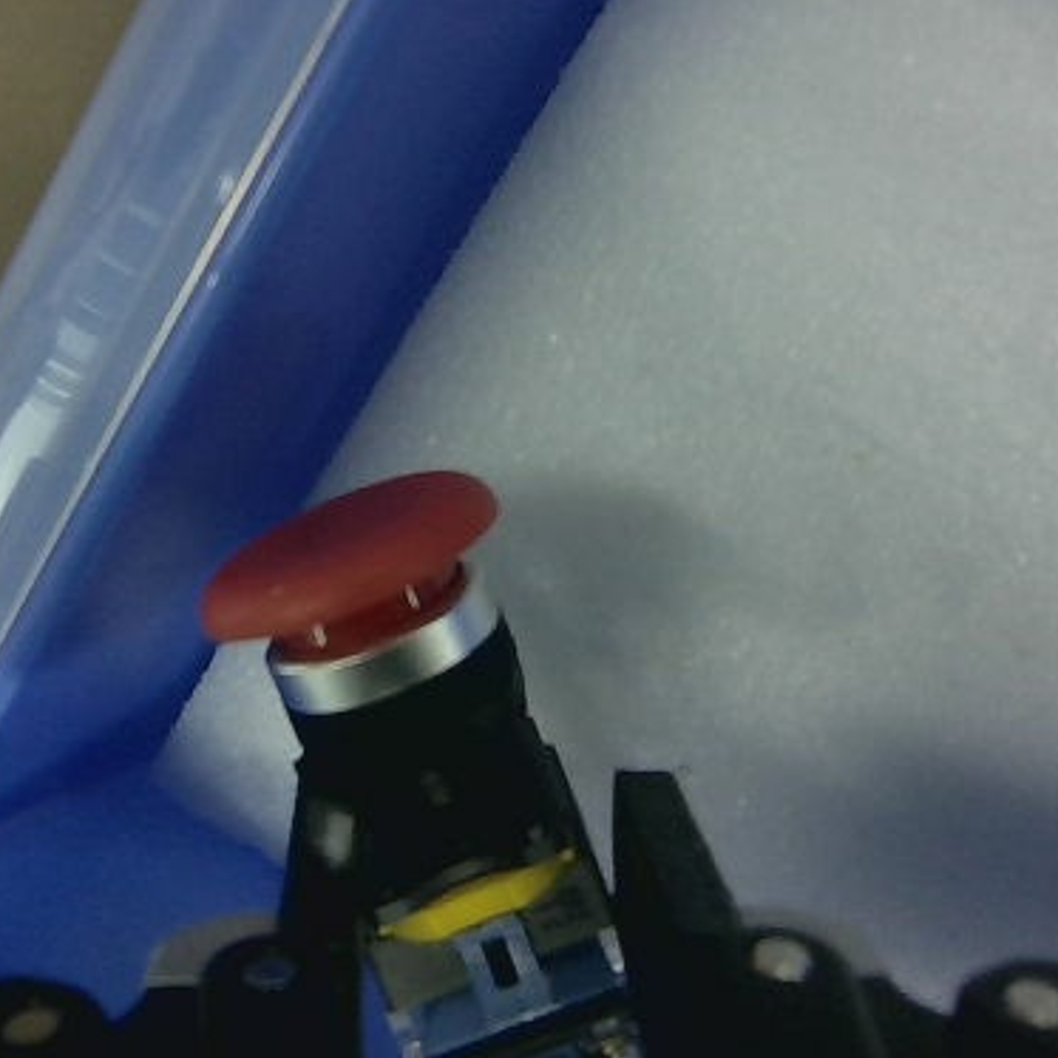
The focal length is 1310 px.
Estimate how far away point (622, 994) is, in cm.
14.1
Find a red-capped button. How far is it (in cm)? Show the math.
Location: (358, 571)
Edge pixels: (206, 629), (494, 518)
Span in pixels = sqrt((494 - 206)^2 + (629 - 518)^2) = 309 px
Real span: about 3.7 cm
Depth = focal length * real span / span in pixels = 1310 * 3.7 / 309 = 15.7 cm
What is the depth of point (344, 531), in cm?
15.6
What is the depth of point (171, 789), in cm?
21.2
